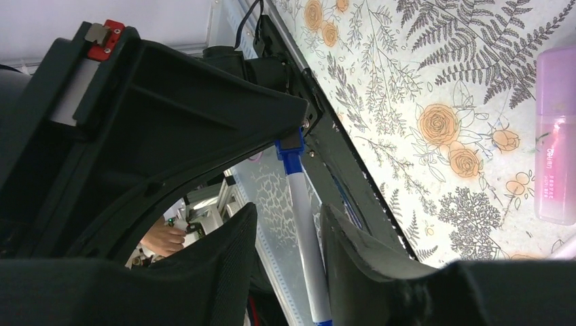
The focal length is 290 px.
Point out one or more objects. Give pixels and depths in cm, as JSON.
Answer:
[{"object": "pen", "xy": [305, 237], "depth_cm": 12.7}]

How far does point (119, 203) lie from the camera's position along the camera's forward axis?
0.108 meters

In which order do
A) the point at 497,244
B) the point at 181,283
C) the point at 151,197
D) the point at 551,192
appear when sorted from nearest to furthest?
1. the point at 181,283
2. the point at 151,197
3. the point at 551,192
4. the point at 497,244

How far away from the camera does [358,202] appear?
0.400m

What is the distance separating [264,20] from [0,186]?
0.442 meters

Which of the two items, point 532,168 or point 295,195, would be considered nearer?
point 295,195

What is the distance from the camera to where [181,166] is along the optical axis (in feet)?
0.405

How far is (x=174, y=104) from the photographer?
0.430ft

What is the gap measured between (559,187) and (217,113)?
8.81 inches

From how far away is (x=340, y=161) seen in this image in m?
0.409

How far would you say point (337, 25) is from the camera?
0.343 metres

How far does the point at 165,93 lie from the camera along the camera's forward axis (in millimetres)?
135

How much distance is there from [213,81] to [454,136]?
0.720 feet

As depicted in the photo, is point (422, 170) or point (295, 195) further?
point (422, 170)

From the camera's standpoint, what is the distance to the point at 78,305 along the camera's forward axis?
31 millimetres

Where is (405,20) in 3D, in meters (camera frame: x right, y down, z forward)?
(0.106, -0.134, 0.269)

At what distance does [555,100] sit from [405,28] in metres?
0.138

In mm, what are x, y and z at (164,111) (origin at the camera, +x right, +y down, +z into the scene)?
(-57, -25, 133)
